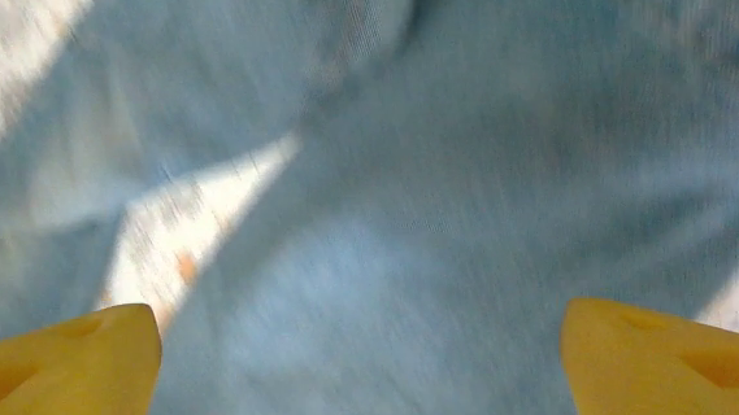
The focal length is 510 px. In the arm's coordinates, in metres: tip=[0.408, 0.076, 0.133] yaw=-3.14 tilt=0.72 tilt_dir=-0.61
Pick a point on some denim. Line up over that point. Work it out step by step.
Denim: at (530, 131)
Spot straight below the gripper: (540, 215)
Offset right in the picture ≈ -0.004 m
Offset up in the picture ≈ 0.032 m
Picture right, in the arm's axes = (cos(yaw), sin(yaw)) = (cos(-3.14), sin(-3.14)) = (-1.000, -0.002)
Picture up, in the arm's axes = (-sin(yaw), cos(yaw)) = (0.002, -1.000)
Move = offset right × picture right + offset up × picture up = -0.004 × (-1.000, -0.002) + 0.032 × (0.002, -1.000) = (0.004, -0.032) m
New position = tip + move = (0.408, 0.076) + (0.004, -0.032) = (0.412, 0.044) m
Distance to move = √(0.004² + (-0.032)²) = 0.032 m
Already lined up (within 0.02 m)? 0.032 ≥ 0.02, so no
